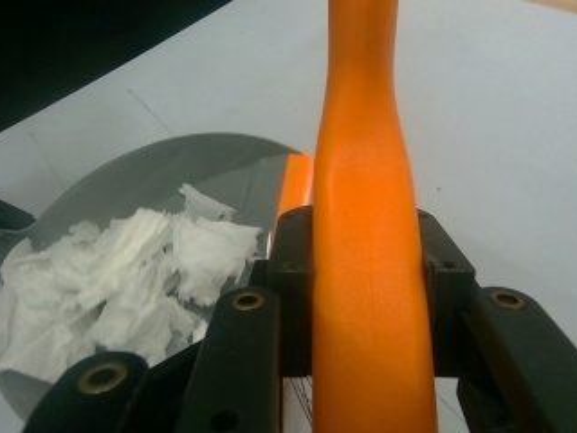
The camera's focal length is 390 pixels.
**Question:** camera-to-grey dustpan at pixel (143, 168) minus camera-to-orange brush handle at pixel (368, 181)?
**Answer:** 0.150 m more distance.

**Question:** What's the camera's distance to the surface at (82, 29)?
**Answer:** Approximately 0.416 m.

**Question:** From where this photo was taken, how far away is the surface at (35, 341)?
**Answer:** About 0.176 m from the camera.

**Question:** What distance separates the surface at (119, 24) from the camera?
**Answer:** Looks like 0.426 m.

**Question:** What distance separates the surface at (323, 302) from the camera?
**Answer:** I'd say 0.077 m.

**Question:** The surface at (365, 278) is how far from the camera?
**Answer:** Its depth is about 0.077 m.

